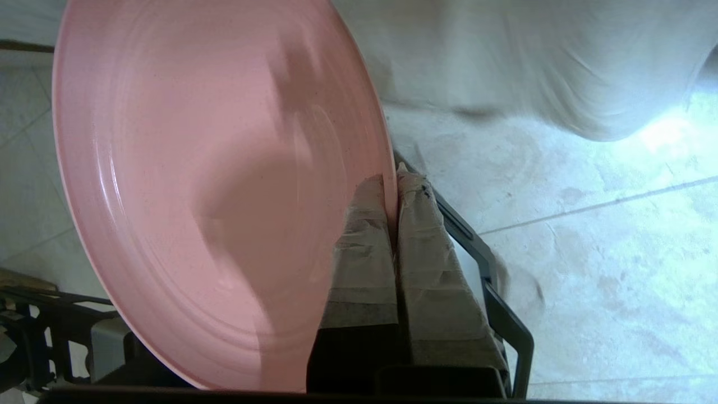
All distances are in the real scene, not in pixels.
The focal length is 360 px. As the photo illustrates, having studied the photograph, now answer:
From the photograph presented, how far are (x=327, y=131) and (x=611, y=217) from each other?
0.598 m

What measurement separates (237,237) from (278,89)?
8.7 cm

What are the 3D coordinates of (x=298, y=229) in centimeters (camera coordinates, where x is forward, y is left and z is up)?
(19.1, 3.2, -1.3)

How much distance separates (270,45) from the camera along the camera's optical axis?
0.164 m

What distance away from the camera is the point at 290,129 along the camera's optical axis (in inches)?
7.04

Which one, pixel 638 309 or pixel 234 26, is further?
pixel 638 309

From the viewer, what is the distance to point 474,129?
62.5 centimetres

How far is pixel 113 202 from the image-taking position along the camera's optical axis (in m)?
0.205

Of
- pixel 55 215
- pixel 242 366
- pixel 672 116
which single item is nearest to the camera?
pixel 242 366

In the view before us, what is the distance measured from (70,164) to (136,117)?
41 millimetres

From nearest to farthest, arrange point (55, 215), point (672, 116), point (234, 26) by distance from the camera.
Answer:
1. point (234, 26)
2. point (672, 116)
3. point (55, 215)

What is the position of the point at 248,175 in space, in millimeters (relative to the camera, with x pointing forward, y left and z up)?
(198, 61, 16)

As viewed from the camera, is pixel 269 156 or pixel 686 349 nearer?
pixel 269 156

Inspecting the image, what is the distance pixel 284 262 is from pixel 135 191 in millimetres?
97

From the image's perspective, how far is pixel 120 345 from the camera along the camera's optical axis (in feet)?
1.289

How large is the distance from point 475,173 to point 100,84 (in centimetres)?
57.1

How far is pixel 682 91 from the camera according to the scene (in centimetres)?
50.5

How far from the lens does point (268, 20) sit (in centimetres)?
15.7

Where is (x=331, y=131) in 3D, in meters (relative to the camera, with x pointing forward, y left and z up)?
(0.163, 0.013, 0.033)

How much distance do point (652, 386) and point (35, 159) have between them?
1695mm

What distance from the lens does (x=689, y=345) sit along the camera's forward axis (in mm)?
593

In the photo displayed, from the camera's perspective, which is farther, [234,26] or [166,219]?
[166,219]

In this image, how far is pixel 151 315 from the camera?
20.4 cm
